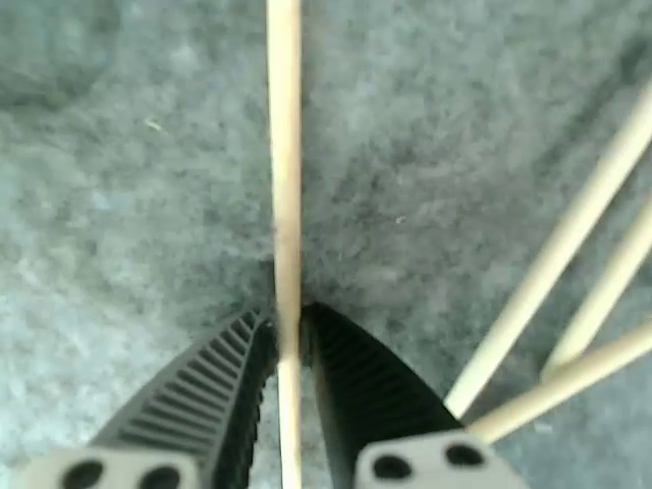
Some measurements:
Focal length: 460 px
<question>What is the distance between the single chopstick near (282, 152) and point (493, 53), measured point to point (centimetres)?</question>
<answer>5.1 centimetres</answer>
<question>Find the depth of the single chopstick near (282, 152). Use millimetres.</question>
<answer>102 millimetres</answer>
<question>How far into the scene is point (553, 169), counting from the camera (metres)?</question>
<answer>0.117 metres</answer>
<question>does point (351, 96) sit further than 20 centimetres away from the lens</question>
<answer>No</answer>
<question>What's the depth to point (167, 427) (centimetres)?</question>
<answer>8.5 centimetres</answer>
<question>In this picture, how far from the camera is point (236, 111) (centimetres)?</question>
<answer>10.1 centimetres</answer>
